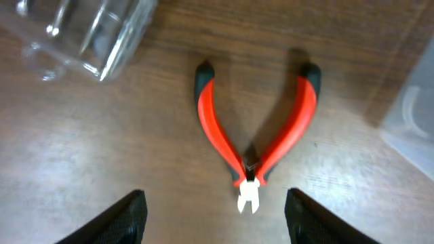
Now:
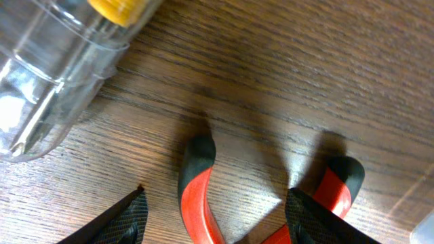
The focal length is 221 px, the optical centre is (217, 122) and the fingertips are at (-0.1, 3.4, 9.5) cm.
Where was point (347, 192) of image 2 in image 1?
[310, 86]
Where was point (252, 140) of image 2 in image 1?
[243, 64]
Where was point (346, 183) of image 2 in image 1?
[307, 77]
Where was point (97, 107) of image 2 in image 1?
[141, 52]
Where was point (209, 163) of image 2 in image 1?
[210, 76]
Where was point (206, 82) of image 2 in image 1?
[208, 25]
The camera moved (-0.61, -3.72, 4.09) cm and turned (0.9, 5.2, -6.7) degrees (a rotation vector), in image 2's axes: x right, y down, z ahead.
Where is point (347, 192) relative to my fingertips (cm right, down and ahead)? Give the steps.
Match in image 1: (310, 86)
Lens distortion: small
Corrected for the turn = (310, 86) rotated by (-0.9, -5.2, 6.7) degrees = (290, 100)
Shift in y = 100 − 192 = -92 px
Pixels from centre = 100 − 122 = -22 px
Depth = (focal length × move down − pixels from centre × move ahead) / shift = (221 × (-3.72) − (-22) × 4.09) / (-92) = (-822.12 − (-89.98)) / (-92) = -732.14 / (-92) = 8.0 cm
Right of the camera = (x − centre x) × depth / focal length = (347 − 217) × 8.0 / 221 = 4.7 cm
Down from the camera = (y − centre y) × depth / focal length = (192 − 122) × 8.0 / 221 = 2.5 cm
From the fingertips = (right, down, depth) − fingertips = (4.7, 2.5, 8.0) − (-0.1, 3.4, 9.5) = (4.8, -0.9, -1.5) cm
Would closing now pinch that exact spot? maybe
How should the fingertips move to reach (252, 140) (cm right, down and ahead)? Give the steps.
Match in image 1: (243, 64)
Lens distortion: small
Corrected for the turn = (243, 64) rotated by (-0.9, -5.2, 6.7) degrees = (229, 70)
Shift in y = 70 − 140 = -70 px
Pixels from centre = 70 − 122 = -52 px
Depth = (focal length × move down − pixels from centre × move ahead) / shift = (221 × (-3.72) − (-52) × 4.09) / (-70) = (-822.12 − (-212.68)) / (-70) = -609.44 / (-70) = 8.7 cm
Right of the camera = (x − centre x) × depth / focal length = (252 − 217) × 8.7 / 221 = 1.4 cm
Down from the camera = (y − centre y) × depth / focal length = (140 − 122) × 8.7 / 221 = 0.7 cm
From the fingertips = (right, down, depth) − fingertips = (1.4, 0.7, 8.7) − (-0.1, 3.4, 9.5) = (1.5, -2.7, -0.8) cm
Would closing now pinch that exact spot? no
